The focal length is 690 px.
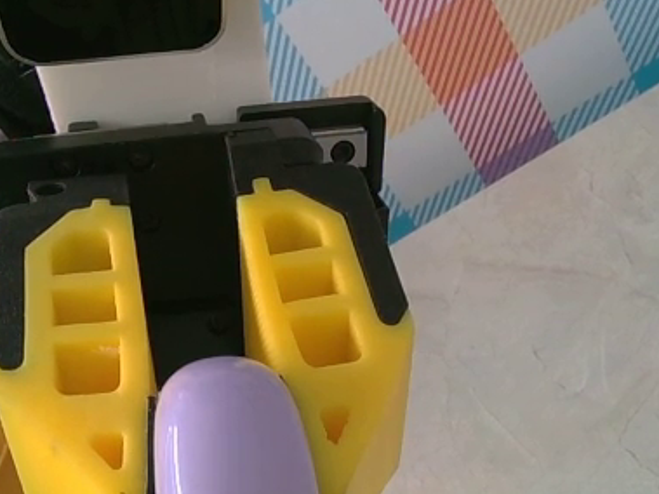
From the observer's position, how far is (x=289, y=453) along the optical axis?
0.08 metres

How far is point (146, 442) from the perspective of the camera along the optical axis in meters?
0.09

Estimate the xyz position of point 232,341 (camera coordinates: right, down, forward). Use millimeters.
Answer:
(-23, 22, 160)

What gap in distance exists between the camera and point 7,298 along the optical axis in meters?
0.11

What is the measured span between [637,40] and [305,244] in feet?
2.34

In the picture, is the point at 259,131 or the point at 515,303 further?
the point at 515,303

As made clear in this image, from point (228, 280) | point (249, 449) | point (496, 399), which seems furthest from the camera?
point (496, 399)

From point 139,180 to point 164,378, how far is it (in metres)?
0.04

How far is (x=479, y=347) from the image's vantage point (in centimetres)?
56.4

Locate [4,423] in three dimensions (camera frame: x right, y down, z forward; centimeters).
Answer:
(-5.0, 2.7, 9.8)

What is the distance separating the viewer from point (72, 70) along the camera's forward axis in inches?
5.75

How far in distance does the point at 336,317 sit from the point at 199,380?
0.111ft

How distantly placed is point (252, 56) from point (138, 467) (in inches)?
3.87

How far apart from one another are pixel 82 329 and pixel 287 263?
0.04 metres

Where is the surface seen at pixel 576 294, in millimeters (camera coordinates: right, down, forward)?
(188, 38, 553)

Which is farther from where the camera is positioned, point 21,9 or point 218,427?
point 21,9

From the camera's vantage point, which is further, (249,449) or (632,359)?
(632,359)

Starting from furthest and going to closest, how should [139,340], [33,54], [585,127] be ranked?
[585,127], [33,54], [139,340]

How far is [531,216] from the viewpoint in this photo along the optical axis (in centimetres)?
65.1

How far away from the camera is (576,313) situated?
539 mm

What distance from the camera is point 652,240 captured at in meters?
0.55

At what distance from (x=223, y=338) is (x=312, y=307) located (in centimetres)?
5.2

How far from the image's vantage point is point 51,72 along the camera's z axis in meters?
0.15
